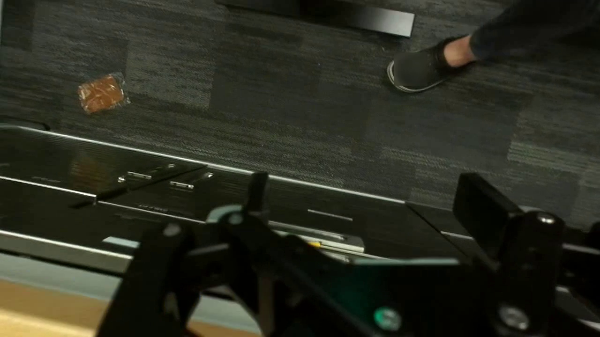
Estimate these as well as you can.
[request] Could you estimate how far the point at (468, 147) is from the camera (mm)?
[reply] 1108 mm
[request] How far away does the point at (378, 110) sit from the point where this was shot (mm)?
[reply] 1116 mm
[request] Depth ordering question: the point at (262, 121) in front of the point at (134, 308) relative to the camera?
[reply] no
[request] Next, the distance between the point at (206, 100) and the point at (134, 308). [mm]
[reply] 1138 mm
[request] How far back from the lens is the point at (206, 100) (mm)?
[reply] 1149 mm
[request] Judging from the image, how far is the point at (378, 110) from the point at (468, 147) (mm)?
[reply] 310 mm
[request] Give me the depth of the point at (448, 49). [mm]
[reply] 1039 mm
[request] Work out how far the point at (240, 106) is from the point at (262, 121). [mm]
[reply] 90 mm
